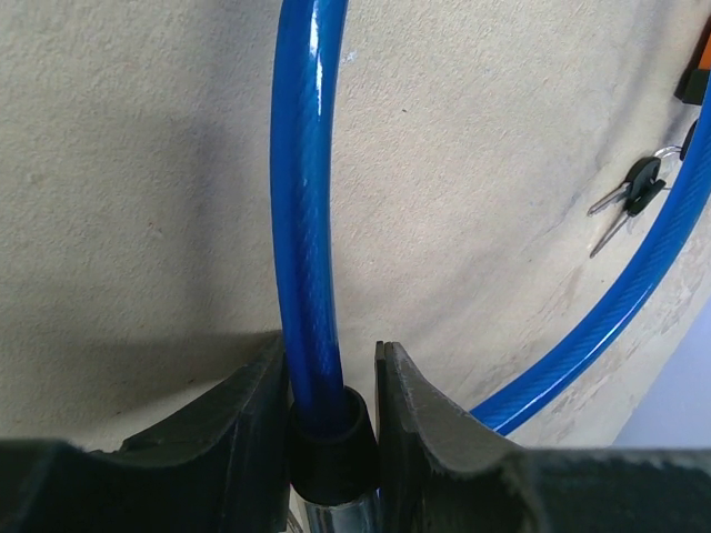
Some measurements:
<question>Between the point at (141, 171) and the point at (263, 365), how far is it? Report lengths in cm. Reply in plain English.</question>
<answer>The point at (263, 365) and the point at (141, 171) are 5.1 cm apart.</answer>
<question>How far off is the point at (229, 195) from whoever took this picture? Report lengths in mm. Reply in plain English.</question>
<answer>The distance between the lens and the point at (229, 195) is 116 mm.</answer>
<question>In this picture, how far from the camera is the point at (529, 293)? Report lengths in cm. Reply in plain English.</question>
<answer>The point at (529, 293) has a depth from the camera of 24.1 cm.</answer>
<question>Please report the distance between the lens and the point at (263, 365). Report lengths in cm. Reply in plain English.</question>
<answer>Seen from the camera, the point at (263, 365) lies at a depth of 11.2 cm.</answer>
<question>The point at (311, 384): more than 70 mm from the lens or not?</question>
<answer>yes</answer>
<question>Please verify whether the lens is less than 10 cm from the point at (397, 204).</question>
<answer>no</answer>
